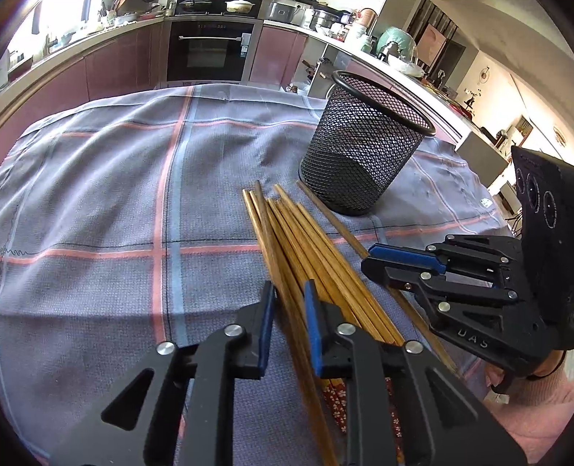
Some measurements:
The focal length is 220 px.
Operator: Which has more distance from the camera: the oven at pixel 210,50 or the surface at 283,89? Format: JSON
Robot: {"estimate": "surface at 283,89"}
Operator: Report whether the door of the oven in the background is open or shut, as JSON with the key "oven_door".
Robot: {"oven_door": "shut"}
Operator: How far into the scene is the surface at 275,245, counting from the camera in inches? Format: JSON
Robot: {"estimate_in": 5.7}
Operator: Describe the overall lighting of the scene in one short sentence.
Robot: The scene is well lit, with bright light at the upper left and upper right.
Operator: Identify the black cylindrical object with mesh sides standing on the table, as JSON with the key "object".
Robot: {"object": "mesh pencil cup"}
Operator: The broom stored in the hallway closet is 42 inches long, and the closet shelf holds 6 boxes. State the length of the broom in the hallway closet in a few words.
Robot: 42 inches
